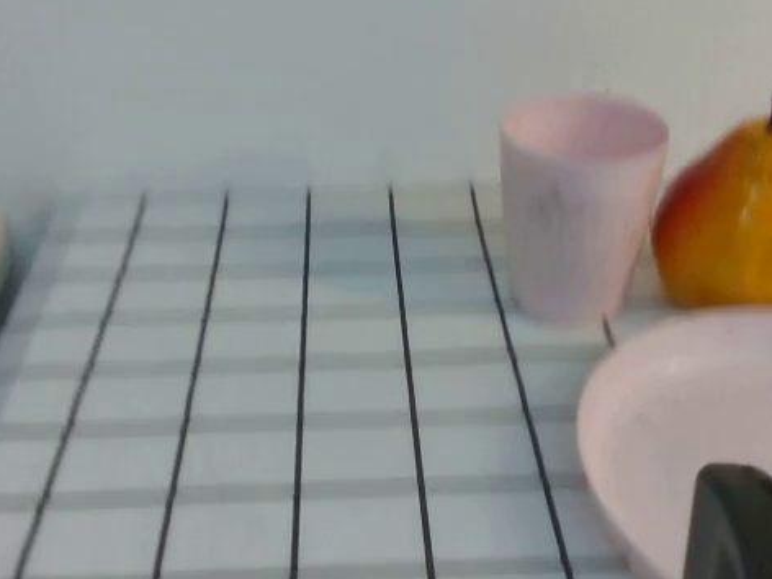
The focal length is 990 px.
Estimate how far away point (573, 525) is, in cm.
36.5
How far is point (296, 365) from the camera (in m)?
0.448
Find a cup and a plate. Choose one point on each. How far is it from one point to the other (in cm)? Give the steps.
Cup: pixel (579, 239), depth ≈ 45.4 cm
Plate: pixel (751, 386), depth ≈ 43.0 cm
Gap across the image ≈ 9.4 cm
Depth gap = 45.4 - 43.0 = 2.4 cm
Total distance = √(gap across the image² + depth gap²) = √(9.4² + 2.4²) = 9.7 cm
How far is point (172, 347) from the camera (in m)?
0.460
